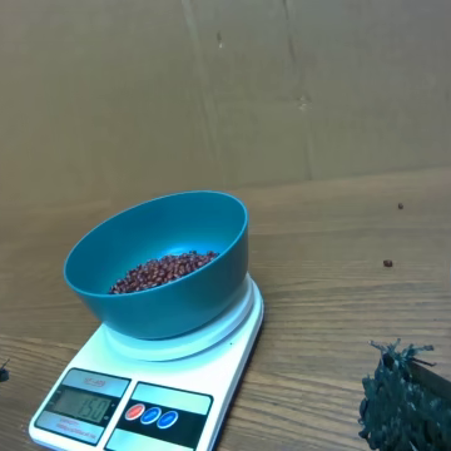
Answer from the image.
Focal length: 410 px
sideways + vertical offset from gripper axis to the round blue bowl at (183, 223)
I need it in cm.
right: 0.3 centimetres, down: 10.8 centimetres
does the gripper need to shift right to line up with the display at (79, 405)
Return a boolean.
false
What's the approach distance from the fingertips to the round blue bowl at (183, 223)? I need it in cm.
32.1 centimetres
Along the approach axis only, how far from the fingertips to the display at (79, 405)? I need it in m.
0.164 metres
